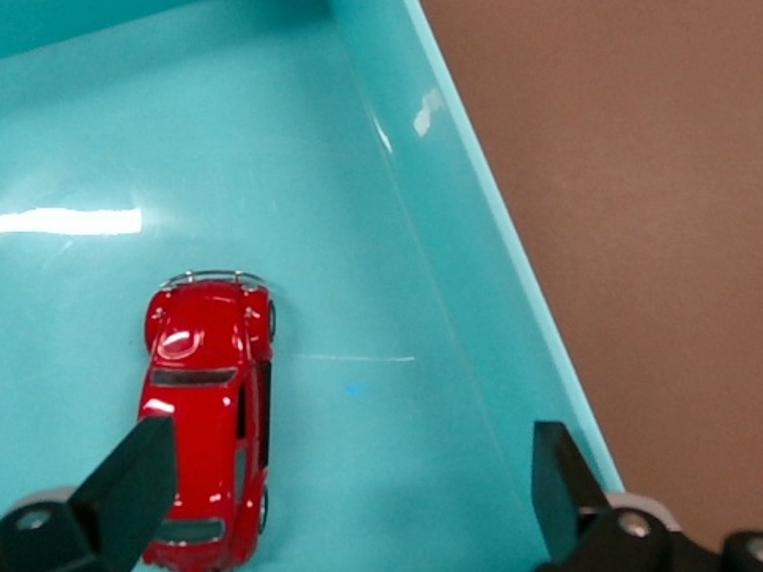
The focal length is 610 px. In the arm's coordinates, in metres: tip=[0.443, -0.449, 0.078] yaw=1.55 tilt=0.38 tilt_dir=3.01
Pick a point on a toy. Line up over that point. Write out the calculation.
Toy: at (208, 423)
Where the gripper would land: (363, 416)
Error right in the picture ≈ -0.052 m
Error up in the picture ≈ 0.001 m
Picture right, in the arm's axes = (cos(yaw), sin(yaw)) = (cos(1.55), sin(1.55)) = (0.021, 1.000)
Picture up, in the arm's axes = (-sin(yaw), cos(yaw)) = (-1.000, 0.021)
Move = error right × picture right + error up × picture up = -0.052 × (0.021, 1.000) + 0.001 × (-1.000, 0.021) = (-0.002, -0.052) m
Target = tip + move = (0.443, -0.449) + (-0.002, -0.052) = (0.441, -0.501) m
Distance to move = √((-0.002)² + (-0.052)²) = 0.052 m
Lined up before moving (within 0.02 m)? 0.052 ≥ 0.02, so no
